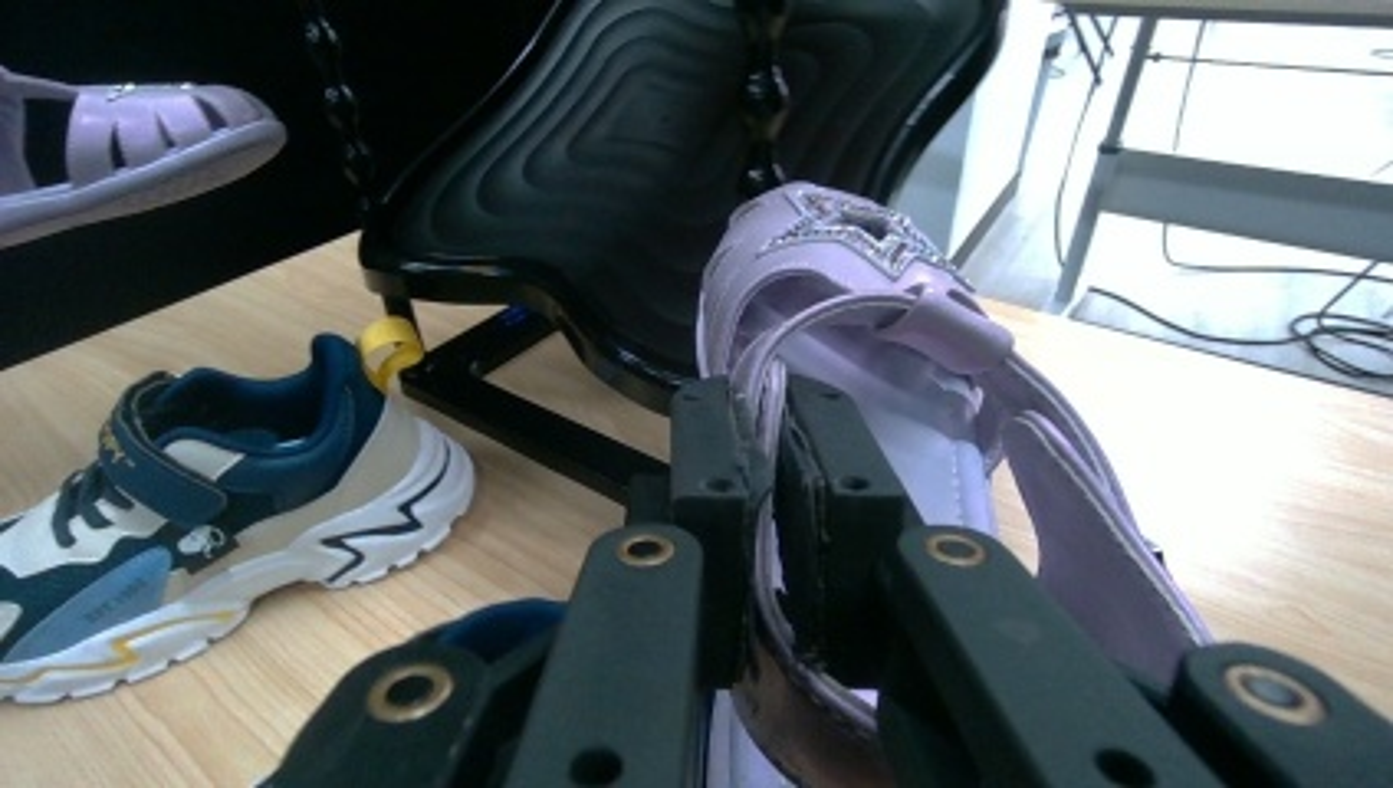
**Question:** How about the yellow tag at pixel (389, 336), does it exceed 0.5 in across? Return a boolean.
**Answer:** true

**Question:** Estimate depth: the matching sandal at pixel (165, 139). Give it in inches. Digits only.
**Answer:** 12.4

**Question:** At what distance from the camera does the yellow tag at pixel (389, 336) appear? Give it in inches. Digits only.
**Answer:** 12.3

